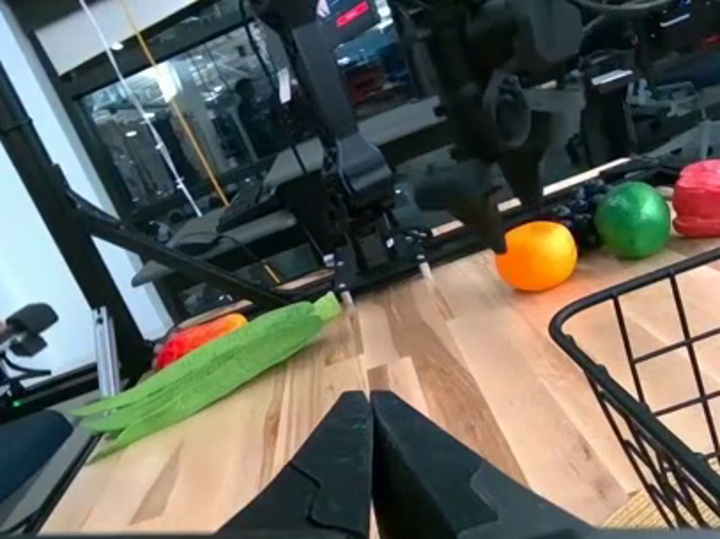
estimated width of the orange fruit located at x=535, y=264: 73 mm
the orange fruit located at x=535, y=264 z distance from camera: 560 mm
